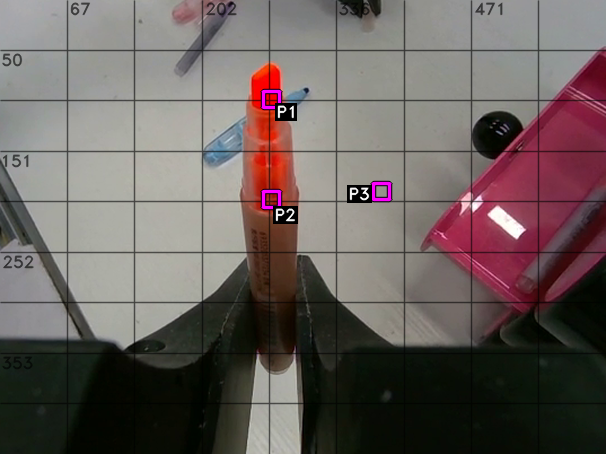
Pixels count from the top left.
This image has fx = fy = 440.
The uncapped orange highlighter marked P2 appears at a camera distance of 3.5 inches.
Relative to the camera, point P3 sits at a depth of 14.9 inches.
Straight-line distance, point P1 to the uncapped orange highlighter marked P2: 0.8 inches.
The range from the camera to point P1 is 3.0 inches.
